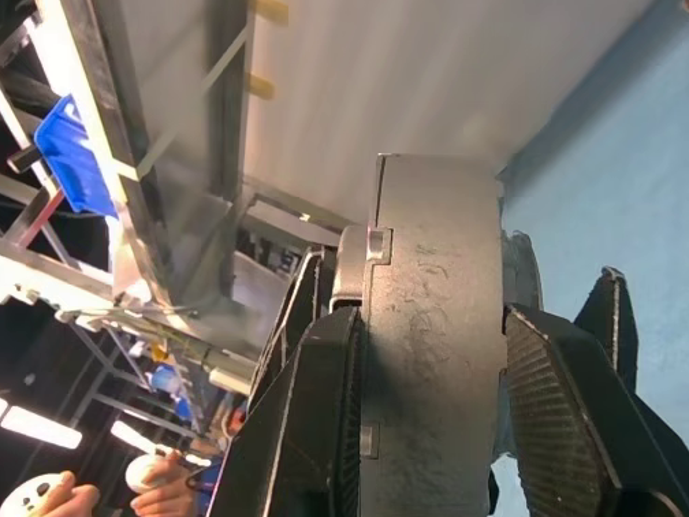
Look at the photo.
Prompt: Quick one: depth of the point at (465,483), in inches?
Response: 3.7 inches

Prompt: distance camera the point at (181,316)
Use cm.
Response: 98.6 centimetres

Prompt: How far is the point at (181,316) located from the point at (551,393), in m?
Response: 0.972 metres

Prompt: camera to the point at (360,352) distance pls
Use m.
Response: 0.091 metres

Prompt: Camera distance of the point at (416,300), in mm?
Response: 97 millimetres

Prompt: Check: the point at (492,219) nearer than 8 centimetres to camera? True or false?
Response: false

